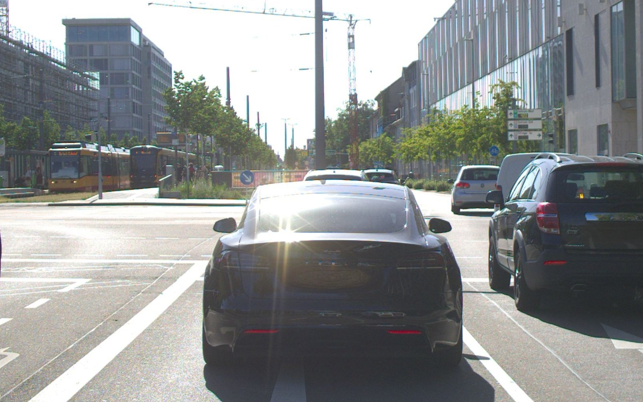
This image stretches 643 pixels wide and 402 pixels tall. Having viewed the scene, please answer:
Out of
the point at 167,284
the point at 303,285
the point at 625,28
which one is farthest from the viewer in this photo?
the point at 625,28

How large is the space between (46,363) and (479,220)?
2645 centimetres

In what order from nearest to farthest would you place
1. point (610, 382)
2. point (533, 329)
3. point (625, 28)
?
point (610, 382)
point (533, 329)
point (625, 28)

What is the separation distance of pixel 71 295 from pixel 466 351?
7.42 metres

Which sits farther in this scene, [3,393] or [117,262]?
[117,262]

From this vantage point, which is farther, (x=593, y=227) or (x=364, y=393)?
(x=593, y=227)

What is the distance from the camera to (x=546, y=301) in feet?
47.9

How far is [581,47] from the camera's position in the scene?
7626 cm

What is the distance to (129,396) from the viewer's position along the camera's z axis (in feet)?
31.1

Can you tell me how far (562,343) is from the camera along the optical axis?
12.5 meters

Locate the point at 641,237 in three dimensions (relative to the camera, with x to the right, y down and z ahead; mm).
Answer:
(3271, 371, 14083)

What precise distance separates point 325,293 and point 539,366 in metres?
2.42

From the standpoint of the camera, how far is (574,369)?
10.9m

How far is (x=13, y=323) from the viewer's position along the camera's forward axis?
44.6 ft

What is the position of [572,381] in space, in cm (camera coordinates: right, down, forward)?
(185, 132, 1018)

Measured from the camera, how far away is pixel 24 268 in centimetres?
2023

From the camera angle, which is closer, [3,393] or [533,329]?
[3,393]

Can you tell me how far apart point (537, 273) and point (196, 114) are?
5335cm

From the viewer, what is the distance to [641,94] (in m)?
63.0

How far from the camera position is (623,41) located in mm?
65601

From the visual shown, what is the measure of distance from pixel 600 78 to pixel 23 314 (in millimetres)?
59695

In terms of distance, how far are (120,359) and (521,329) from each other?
13.9 feet

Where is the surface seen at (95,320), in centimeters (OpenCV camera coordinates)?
(-228, 120, 1400)
